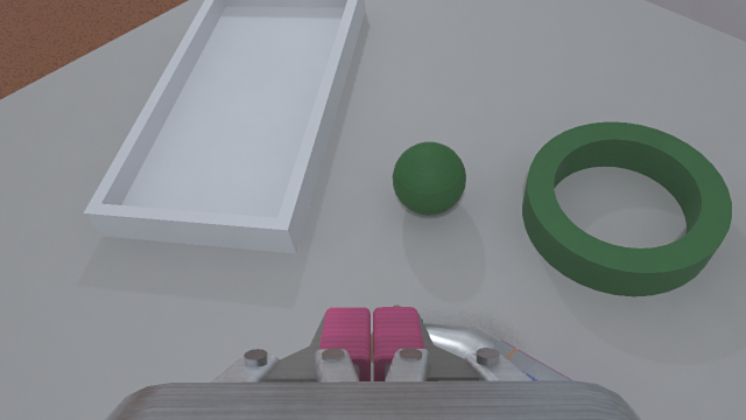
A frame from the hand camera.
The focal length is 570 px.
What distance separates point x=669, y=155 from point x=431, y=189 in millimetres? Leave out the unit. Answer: 138
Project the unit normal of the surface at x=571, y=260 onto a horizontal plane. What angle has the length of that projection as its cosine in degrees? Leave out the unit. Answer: 0
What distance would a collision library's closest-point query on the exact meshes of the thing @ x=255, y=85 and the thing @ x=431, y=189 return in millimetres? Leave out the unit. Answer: 52
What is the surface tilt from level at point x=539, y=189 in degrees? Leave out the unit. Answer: 0
